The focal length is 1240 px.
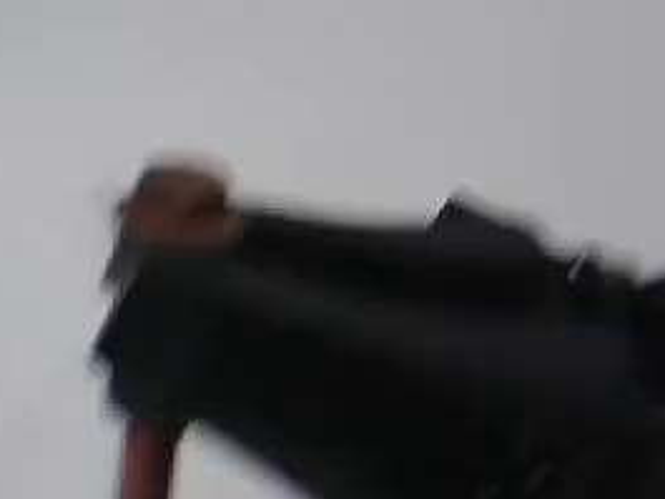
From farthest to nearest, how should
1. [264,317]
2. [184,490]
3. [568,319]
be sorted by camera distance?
1. [184,490]
2. [568,319]
3. [264,317]

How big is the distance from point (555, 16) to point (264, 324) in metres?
0.438

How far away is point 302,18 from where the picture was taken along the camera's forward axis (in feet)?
2.028

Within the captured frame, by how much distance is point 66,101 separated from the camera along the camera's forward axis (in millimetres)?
668

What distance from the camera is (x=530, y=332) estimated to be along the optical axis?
0.186 meters

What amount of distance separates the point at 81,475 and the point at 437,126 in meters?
0.237

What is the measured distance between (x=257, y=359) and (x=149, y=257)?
0.021 metres

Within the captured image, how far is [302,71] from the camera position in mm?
625

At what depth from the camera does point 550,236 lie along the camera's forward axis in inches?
23.96

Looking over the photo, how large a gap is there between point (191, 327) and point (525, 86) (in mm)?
443

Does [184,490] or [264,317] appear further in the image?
[184,490]

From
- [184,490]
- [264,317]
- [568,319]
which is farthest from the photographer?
[184,490]

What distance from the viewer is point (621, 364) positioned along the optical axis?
0.599ft

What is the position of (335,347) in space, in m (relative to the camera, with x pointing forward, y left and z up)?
(0.177, 0.000, -0.014)

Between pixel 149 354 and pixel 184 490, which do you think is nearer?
pixel 149 354

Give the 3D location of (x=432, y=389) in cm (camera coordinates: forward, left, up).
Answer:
(17.9, -1.4, -2.0)

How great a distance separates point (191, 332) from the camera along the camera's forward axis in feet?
0.575

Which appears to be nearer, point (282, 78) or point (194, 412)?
point (194, 412)

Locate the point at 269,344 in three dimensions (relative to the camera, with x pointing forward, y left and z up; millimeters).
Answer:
(176, 9, -13)

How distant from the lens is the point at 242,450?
183 mm

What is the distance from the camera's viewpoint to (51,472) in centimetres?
56.2

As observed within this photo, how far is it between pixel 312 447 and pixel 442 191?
17.55 inches

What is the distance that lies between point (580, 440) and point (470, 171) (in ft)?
1.458
